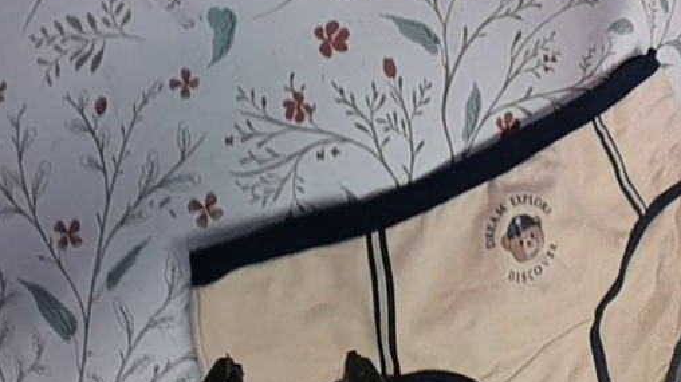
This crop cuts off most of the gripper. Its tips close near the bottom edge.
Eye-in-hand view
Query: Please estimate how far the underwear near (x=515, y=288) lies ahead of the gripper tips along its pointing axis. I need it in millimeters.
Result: 83mm
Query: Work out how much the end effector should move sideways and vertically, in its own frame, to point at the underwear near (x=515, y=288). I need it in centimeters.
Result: right 10.6cm, down 5.8cm
